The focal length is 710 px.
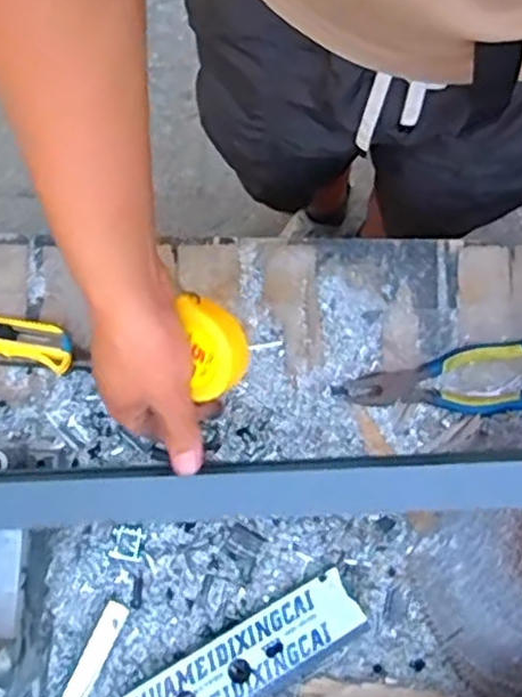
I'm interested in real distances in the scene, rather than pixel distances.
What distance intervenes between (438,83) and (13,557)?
1.702ft

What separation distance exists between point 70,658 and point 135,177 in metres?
0.45

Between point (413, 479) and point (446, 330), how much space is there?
17.8cm

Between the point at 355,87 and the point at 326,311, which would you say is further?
the point at 326,311

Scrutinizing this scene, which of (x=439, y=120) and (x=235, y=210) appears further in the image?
(x=235, y=210)

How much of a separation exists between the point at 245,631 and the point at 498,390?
31.8 centimetres

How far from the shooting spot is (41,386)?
67.7 cm

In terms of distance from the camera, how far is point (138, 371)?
1.541ft

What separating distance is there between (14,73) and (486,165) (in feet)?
1.63

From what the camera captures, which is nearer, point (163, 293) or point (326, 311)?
point (163, 293)

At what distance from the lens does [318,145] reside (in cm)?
75.4

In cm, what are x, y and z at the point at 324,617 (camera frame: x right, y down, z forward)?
(5.6, 23.3, 64.4)

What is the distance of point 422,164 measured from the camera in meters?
0.71

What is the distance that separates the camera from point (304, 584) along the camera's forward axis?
25.87 inches

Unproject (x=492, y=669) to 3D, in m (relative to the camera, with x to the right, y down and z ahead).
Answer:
(0.208, 0.285, 0.662)

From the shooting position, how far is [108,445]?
671 millimetres

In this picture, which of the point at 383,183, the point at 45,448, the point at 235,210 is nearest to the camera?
the point at 45,448

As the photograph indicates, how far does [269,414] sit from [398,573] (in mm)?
185

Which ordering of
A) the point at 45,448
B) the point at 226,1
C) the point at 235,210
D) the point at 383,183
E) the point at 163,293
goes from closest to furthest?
1. the point at 163,293
2. the point at 226,1
3. the point at 45,448
4. the point at 383,183
5. the point at 235,210

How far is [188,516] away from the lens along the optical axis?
1.879 ft

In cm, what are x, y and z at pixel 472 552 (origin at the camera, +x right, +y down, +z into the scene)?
(19.5, 18.6, 67.1)

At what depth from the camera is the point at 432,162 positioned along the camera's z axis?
27.62 inches

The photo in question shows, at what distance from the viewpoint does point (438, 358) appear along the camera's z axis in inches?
26.80
